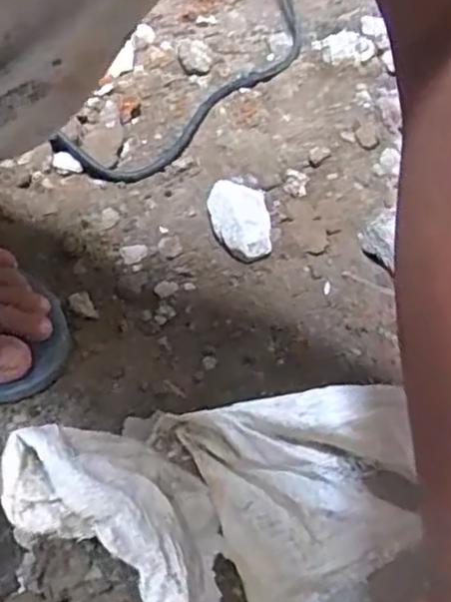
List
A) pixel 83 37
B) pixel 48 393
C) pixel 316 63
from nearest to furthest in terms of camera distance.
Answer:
1. pixel 83 37
2. pixel 48 393
3. pixel 316 63

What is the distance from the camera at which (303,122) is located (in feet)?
2.062

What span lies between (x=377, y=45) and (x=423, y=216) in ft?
1.704

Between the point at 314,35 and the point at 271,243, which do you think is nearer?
the point at 271,243

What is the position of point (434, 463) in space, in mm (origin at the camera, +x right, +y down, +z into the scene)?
(61, 47, 204)

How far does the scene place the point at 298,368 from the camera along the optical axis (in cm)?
49.7

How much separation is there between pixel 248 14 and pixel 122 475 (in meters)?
0.571

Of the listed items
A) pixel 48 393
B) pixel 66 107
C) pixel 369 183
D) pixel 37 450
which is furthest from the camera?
pixel 369 183

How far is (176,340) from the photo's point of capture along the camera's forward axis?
0.508 metres

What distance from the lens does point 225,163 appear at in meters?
0.595

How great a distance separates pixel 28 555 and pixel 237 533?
13.3 cm

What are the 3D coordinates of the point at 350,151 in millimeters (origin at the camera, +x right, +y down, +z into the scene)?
(114, -137, 609)

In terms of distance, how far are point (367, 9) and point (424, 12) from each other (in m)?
0.547

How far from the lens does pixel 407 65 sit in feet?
0.691

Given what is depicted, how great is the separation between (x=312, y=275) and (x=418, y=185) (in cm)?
33.9

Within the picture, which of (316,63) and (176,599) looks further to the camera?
(316,63)

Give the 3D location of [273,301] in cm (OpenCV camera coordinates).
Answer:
(3.8, 0.0, 53.2)

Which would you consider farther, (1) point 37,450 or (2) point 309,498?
(2) point 309,498

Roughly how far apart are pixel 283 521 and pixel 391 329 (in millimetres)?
222

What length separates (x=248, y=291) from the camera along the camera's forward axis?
1.757 ft

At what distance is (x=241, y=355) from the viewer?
50.1cm

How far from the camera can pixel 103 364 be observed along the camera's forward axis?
48.5cm

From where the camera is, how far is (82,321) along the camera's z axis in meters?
0.504
